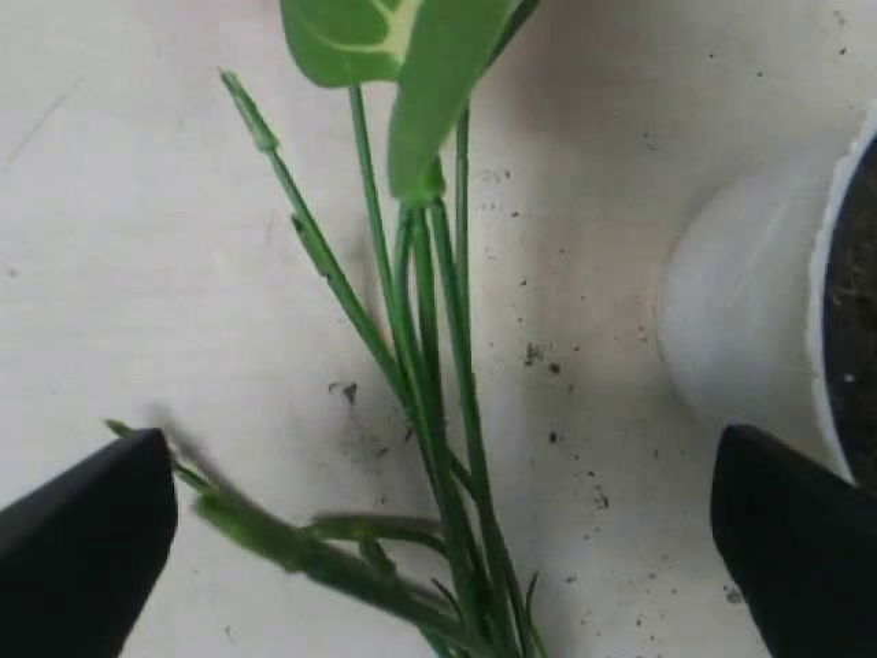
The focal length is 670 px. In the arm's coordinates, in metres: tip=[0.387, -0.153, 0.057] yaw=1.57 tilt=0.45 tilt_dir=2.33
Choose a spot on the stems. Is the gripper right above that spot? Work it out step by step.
Stems: pixel (432, 344)
Where the gripper would land: (364, 405)
Error right in the picture ≈ 0.017 m
Error up in the picture ≈ 0.016 m
Picture right, in the arm's axes = (cos(yaw), sin(yaw)) = (cos(1.57), sin(1.57)) = (0.001, 1.000)
Picture up, in the arm's axes = (-sin(yaw), cos(yaw)) = (-1.000, 0.001)
Move = error right · picture right + error up · picture up = 0.017 · (0.001, 1.000) + 0.016 · (-1.000, 0.001) = (-0.016, 0.017) m
Target = tip + move = (0.387, -0.153) + (-0.016, 0.017) = (0.371, -0.136) m
Length of the move = √((-0.016)² + 0.017²) = 0.023 m
Lined up (within 0.02 m)? 0.023 ≥ 0.02, so no
